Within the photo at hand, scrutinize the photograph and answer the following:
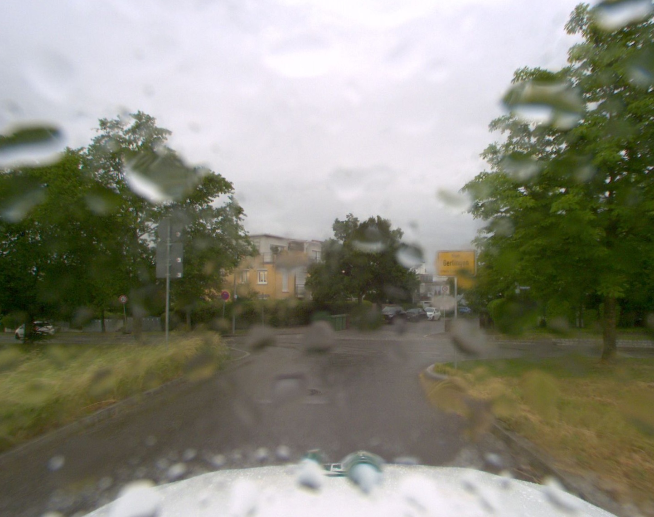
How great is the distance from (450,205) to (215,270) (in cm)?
1068

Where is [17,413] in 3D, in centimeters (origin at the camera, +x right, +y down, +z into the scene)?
(-331, 164, 464)

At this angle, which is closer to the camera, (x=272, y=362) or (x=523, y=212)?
(x=523, y=212)

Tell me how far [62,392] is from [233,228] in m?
14.2

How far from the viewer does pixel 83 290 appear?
21.1 meters

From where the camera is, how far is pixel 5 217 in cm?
2143

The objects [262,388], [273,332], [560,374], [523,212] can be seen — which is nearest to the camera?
[262,388]

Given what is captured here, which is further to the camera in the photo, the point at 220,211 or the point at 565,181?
the point at 220,211

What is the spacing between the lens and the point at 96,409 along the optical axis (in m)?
5.94

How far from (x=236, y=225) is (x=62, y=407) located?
16630mm

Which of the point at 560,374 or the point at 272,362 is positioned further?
the point at 272,362

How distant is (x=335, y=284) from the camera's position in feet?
107

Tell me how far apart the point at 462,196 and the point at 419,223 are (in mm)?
2505

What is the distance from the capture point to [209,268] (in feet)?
57.7

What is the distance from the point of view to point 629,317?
28.3m

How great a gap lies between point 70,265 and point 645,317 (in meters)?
34.4

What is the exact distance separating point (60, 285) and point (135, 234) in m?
5.97

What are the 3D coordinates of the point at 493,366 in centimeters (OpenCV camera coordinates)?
(444, 284, 1140)

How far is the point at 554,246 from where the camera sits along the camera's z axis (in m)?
12.9

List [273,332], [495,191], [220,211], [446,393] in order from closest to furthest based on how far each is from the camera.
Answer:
[446,393], [495,191], [220,211], [273,332]

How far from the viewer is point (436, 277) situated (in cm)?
1090

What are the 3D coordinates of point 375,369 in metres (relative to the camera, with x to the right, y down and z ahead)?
(1.22, 2.76, 10.86)

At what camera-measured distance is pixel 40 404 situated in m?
4.91
